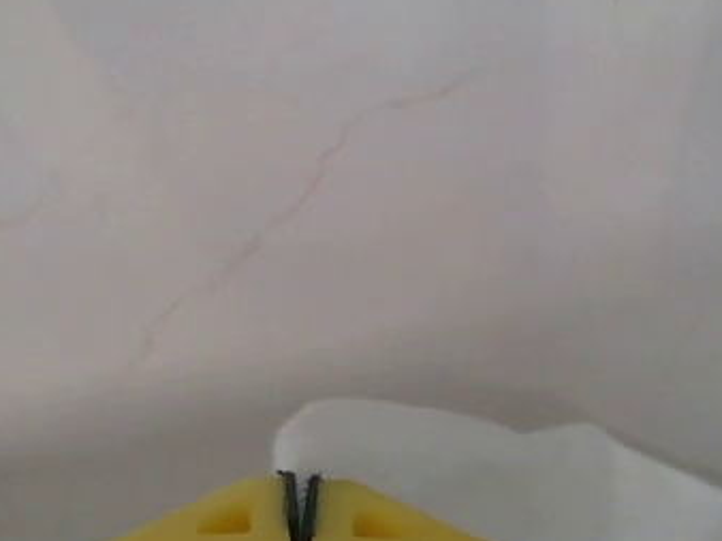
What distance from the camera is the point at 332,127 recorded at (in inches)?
15.64

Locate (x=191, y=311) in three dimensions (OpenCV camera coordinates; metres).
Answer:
(-0.074, 0.017, 0.359)

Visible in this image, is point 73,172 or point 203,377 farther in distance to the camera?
point 73,172

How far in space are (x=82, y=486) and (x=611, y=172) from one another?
9.87 inches

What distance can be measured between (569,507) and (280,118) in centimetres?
22.0

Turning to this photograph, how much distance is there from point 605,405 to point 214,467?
0.146 metres

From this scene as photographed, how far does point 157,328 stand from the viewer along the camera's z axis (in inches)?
14.10

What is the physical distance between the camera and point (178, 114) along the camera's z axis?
42.0cm

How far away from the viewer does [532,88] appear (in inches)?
15.26

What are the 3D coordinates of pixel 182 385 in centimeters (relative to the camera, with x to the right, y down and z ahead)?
(-7.3, 4.7, 34.2)

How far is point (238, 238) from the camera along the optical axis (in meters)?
0.374

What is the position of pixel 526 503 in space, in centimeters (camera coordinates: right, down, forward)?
(5.5, 7.9, 29.3)

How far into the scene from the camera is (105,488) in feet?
1.068

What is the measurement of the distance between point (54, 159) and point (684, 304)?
30.3 centimetres

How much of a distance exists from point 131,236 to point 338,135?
0.108 m

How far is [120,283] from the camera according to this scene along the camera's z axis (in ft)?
1.225

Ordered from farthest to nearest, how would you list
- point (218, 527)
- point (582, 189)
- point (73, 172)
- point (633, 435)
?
point (73, 172), point (582, 189), point (633, 435), point (218, 527)

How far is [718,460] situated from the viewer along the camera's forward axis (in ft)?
0.966

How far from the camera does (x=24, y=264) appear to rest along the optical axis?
388 millimetres

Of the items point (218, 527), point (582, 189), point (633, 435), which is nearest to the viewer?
point (218, 527)

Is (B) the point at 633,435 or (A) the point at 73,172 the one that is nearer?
(B) the point at 633,435

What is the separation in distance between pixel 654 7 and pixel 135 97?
0.856ft

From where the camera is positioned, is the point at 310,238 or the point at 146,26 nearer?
the point at 310,238
